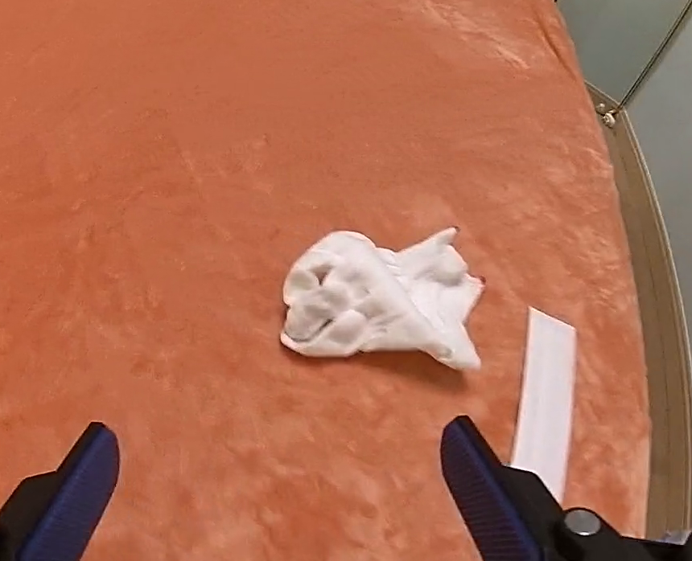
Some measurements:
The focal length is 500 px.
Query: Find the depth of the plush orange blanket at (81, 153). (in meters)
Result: 0.276 meters
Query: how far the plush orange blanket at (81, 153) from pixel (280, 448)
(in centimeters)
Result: 21.7 centimeters
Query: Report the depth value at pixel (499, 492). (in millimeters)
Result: 87 millimeters
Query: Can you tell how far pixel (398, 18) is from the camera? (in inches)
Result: 19.7 inches
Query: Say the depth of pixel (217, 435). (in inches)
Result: 8.9 inches
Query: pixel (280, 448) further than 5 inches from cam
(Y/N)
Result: Y
